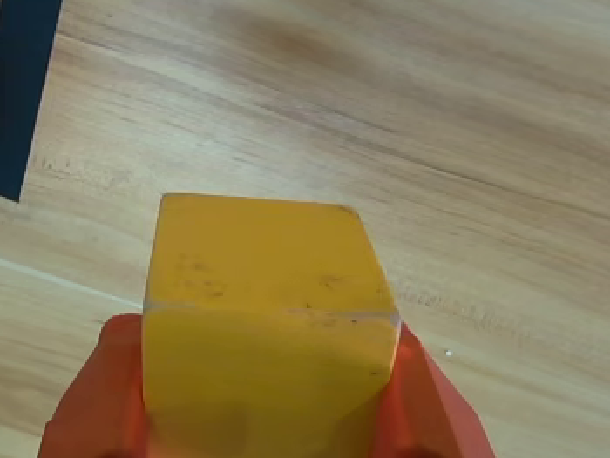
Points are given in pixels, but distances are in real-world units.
Q1. Measure how far the point at (75, 413) and the point at (63, 422) are from each other.
A1. 0.1 in

Q2. Does the point at (63, 422) appear deeper in the image than the point at (347, 26)? Answer yes or no.
A2. no

Q3. Which is farther from the spot the photo was taken from, the point at (147, 13) or the point at (75, 413)?
A3. the point at (147, 13)

